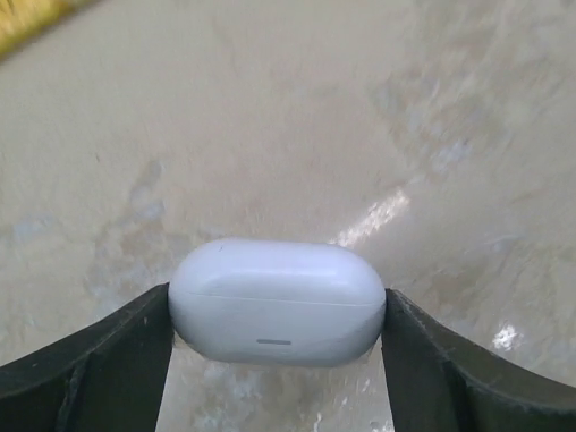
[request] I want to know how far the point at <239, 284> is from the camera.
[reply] It's 12.6cm away.
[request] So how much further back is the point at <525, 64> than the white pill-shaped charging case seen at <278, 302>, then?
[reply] by 18.6cm
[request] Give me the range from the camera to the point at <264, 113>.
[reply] The camera is 29.7cm from the point at <264, 113>.
